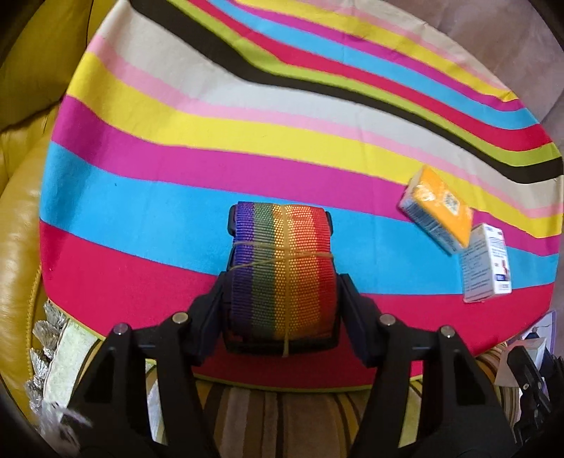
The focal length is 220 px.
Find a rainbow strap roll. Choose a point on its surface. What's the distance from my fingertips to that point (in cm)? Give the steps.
Where the fingertips would meet: at (284, 277), depth ~ 13.1 cm
Rainbow strap roll: at (282, 268), depth ~ 9.7 cm
Ahead = object depth - fingertip depth = 9.7 - 13.1 = -3.4 cm
Right of the fingertips ~ -0.1 cm
Down from the fingertips ~ -1.3 cm
Total distance = sqrt(ahead**2 + right**2 + down**2) = sqrt((-3.4)**2 + (-0.1)**2 + (-1.3)**2) = 3.6 cm
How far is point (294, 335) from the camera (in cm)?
8.8
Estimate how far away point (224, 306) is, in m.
0.092
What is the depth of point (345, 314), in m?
0.094
